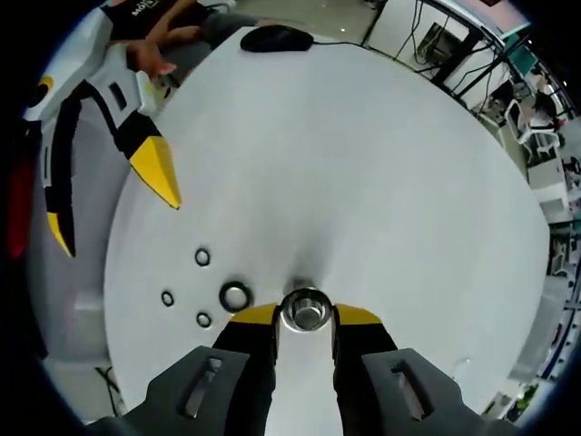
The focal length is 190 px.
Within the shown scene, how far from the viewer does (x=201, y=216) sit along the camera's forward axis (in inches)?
6.92

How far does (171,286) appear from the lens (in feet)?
0.547

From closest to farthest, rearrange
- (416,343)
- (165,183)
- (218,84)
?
1. (165,183)
2. (416,343)
3. (218,84)

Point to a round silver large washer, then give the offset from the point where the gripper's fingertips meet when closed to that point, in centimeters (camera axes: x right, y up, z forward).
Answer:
(306, 310), offset (0.2, 0.5, -1.1)

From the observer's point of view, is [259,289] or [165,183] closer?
[165,183]

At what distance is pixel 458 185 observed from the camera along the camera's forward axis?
191 mm

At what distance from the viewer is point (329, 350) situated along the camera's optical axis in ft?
0.543

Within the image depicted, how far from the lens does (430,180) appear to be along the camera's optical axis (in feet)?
0.621

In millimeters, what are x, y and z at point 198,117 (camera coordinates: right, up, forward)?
(-119, 125, 188)

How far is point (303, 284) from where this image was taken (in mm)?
172

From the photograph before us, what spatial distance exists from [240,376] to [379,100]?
287 millimetres

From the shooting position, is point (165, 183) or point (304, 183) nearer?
point (165, 183)

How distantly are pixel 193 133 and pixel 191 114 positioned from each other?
32 millimetres

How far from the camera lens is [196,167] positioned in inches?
7.13

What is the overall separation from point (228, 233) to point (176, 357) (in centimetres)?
17.6

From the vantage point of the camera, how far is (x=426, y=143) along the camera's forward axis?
195mm

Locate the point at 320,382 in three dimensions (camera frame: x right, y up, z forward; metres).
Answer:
(0.027, -0.183, 0.160)

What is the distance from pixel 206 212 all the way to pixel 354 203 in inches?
5.75
